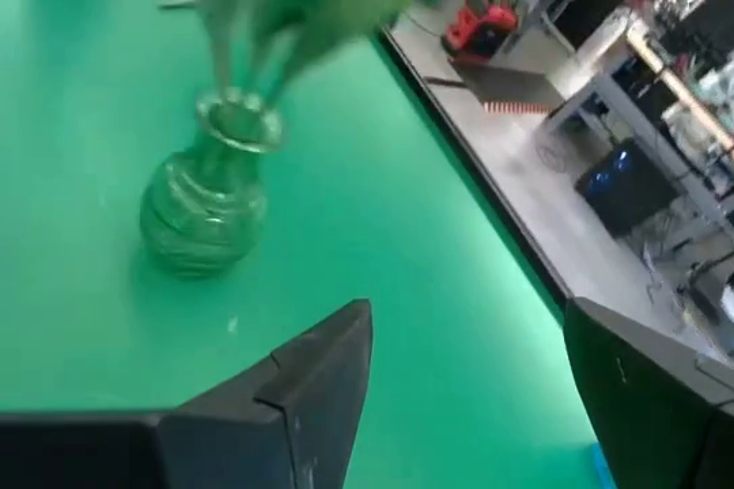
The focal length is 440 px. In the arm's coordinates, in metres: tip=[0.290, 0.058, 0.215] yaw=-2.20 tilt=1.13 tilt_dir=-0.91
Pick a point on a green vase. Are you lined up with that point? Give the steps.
Green vase: at (205, 201)
Where the gripper would land if lowered vertically: (253, 485)
Gap right in the image ≈ -0.078 m
Gap up in the image ≈ 0.125 m
Image right, in the arm's axes = (cos(yaw), sin(yaw)) = (cos(-2.20), sin(-2.20)) = (-0.589, -0.808)
Image up, in the arm's axes = (-sin(yaw), cos(yaw)) = (0.808, -0.589)
Move = gap right × image right + gap up × image up = -0.078 × (-0.589, -0.808) + 0.125 × (0.808, -0.589) = (0.147, -0.011) m
Goal = tip + move = (0.290, 0.058) + (0.147, -0.011) = (0.437, 0.047) m
Length of the move = √(0.147² + (-0.011)²) = 0.147 m
Lined up (within 0.02 m)? 0.147 ≥ 0.02, so no
